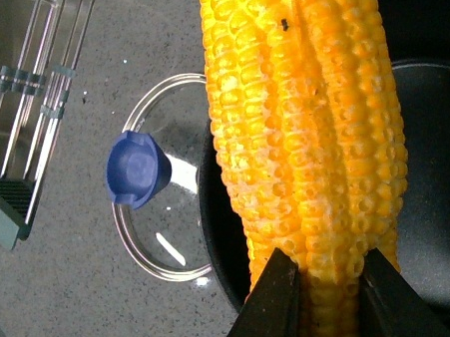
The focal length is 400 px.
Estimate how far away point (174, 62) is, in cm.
34.1
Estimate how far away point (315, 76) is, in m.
0.084
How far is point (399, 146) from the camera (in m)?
0.092
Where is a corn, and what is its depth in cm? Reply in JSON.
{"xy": [306, 125], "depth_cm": 8.3}
